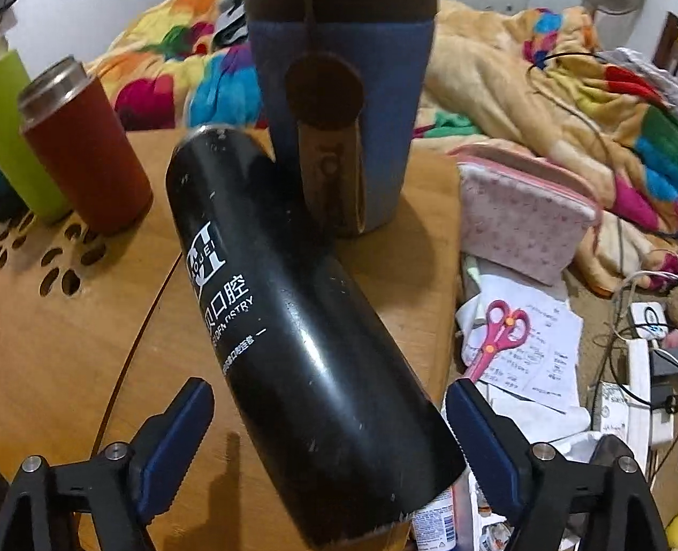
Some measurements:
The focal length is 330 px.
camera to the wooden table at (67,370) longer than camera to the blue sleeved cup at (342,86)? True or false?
true
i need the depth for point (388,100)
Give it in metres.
0.12 metres
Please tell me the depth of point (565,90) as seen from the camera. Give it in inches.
17 inches
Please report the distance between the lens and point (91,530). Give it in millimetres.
96 millimetres
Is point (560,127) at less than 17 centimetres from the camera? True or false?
false
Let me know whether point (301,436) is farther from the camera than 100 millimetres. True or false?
false
